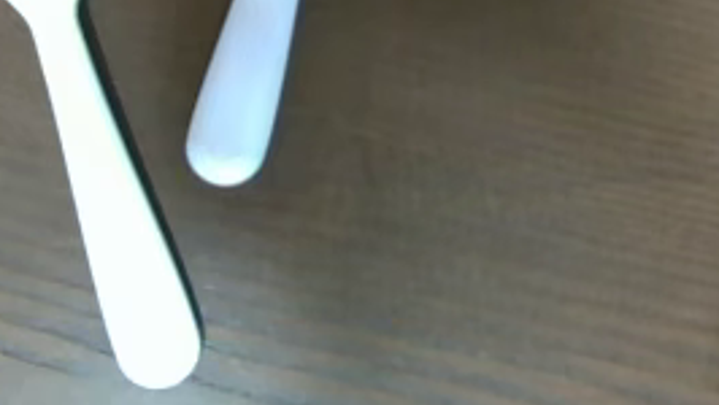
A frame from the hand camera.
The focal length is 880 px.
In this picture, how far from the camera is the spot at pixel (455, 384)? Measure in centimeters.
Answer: 25.6
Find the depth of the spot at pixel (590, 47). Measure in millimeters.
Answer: 261
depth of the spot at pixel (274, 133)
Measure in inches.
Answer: 9.9
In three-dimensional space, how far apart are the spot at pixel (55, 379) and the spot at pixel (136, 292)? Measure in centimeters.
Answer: 3.2
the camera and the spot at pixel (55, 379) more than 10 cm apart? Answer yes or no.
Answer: yes
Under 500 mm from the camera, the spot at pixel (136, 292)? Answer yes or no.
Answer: yes
